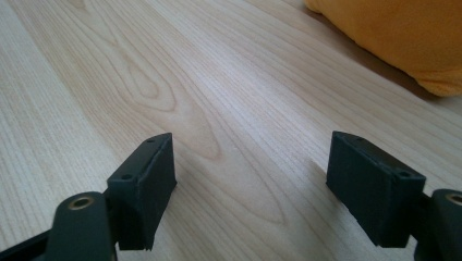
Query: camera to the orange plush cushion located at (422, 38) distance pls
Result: approx. 0.105 metres
